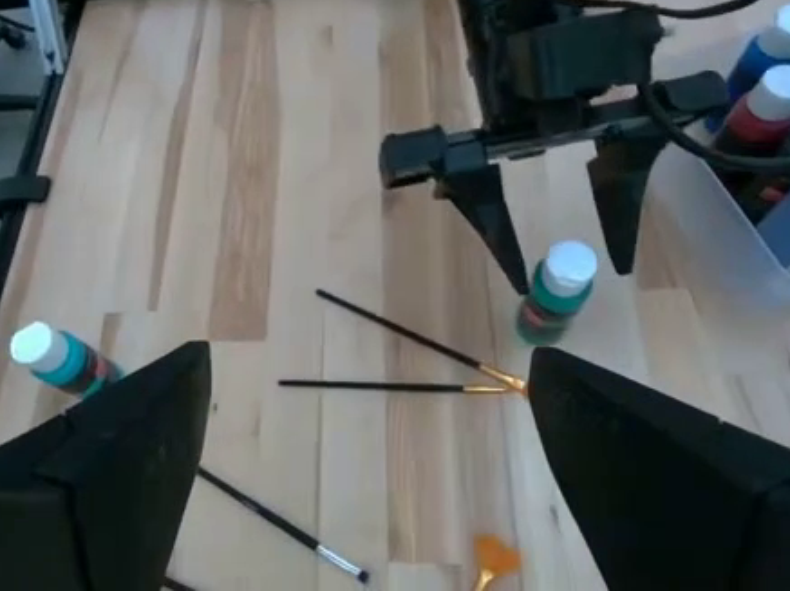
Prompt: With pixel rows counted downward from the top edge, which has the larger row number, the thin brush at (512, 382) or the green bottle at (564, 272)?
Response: The thin brush.

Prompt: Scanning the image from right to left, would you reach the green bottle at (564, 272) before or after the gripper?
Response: Before.

